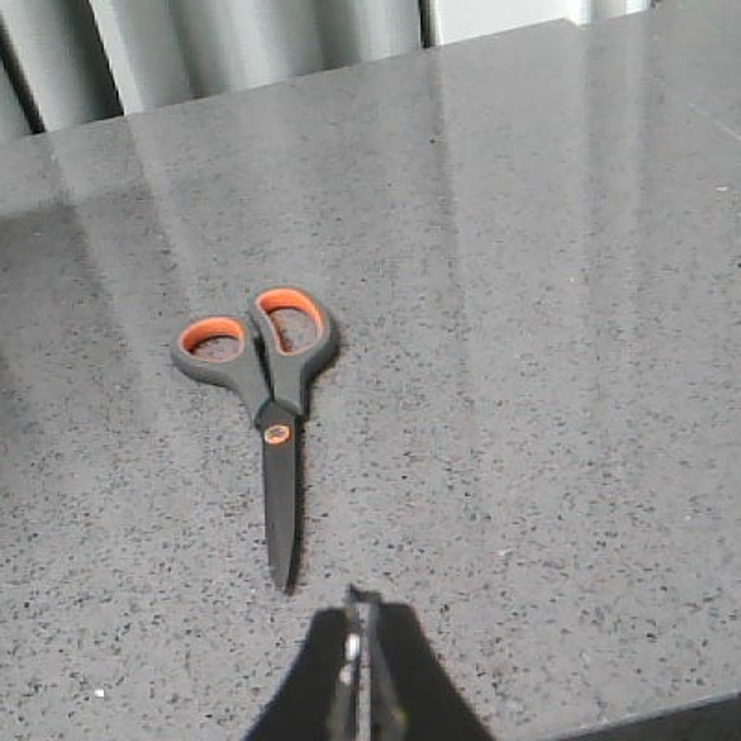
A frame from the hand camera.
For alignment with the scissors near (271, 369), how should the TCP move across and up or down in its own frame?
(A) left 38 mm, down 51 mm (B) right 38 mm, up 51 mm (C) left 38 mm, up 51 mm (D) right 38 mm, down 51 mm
(A)
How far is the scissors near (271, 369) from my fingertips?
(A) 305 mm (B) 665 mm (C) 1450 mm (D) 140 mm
(A)
